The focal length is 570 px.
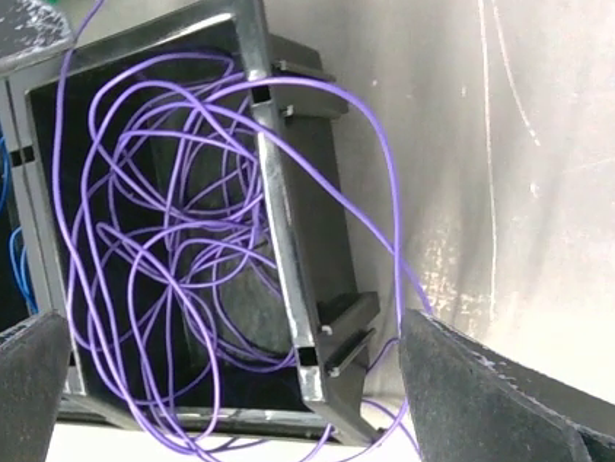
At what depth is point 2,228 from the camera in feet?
1.12

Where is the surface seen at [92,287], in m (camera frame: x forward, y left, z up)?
(0.236, 0.092, -0.024)

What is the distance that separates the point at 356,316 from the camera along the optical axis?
22.8 centimetres

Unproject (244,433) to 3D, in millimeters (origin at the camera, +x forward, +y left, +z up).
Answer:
(250, 28, -90)

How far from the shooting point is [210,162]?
286 mm

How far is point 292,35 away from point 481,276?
0.14 m

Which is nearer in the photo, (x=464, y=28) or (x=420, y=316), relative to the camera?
(x=420, y=316)

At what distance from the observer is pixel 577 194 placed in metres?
0.23

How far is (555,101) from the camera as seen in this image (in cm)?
22.7

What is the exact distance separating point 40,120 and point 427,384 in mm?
192

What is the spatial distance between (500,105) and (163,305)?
0.18 m

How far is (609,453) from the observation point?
0.07m

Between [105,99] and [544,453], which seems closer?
[544,453]

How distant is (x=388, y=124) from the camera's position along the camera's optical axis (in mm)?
252

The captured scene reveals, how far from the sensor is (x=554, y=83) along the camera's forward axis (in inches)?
8.93

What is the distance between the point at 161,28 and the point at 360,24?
93mm

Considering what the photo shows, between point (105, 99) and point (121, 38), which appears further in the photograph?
point (105, 99)
